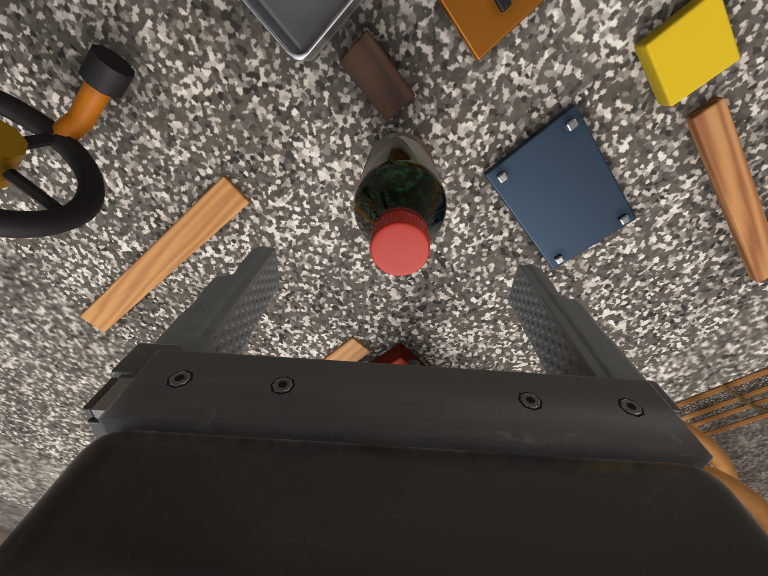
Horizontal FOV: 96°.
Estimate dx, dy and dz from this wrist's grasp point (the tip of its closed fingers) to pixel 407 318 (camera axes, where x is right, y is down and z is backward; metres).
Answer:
(0.020, 0.040, -0.218)

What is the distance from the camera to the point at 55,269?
0.36 metres

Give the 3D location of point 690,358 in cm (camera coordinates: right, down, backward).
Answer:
(35.1, 8.1, -39.7)

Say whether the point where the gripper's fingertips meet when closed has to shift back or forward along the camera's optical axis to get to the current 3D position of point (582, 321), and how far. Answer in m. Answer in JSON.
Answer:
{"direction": "back", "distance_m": 0.044}

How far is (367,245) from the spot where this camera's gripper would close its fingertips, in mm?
177

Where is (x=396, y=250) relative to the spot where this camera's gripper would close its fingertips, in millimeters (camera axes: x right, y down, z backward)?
(0, -11, 4)

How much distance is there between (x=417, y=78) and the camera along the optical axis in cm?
26.1

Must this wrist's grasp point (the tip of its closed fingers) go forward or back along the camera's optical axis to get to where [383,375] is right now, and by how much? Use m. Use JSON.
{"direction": "back", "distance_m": 0.089}

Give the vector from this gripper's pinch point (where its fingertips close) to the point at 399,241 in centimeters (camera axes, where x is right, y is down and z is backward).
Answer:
(0.1, -1.5, 0.7)

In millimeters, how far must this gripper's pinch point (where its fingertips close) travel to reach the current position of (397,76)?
165

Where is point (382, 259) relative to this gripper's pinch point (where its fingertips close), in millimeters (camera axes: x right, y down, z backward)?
(-6, -7, 2)

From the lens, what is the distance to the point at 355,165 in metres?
0.30

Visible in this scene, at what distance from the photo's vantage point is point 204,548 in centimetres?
4.5

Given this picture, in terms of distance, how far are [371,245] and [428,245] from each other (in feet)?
0.09

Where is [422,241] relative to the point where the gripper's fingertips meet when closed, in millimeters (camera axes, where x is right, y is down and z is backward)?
(12, -15, 7)

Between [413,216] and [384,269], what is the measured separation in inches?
1.11

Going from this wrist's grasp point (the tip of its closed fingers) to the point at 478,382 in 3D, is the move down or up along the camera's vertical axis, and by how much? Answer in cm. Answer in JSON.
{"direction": "down", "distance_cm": 2.7}

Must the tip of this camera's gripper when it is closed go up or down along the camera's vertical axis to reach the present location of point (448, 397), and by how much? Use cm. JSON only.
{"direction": "down", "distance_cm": 2.9}

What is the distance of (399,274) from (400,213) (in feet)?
0.09

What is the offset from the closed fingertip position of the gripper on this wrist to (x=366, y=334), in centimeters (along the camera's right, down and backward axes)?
(-2.6, 6.0, -23.3)
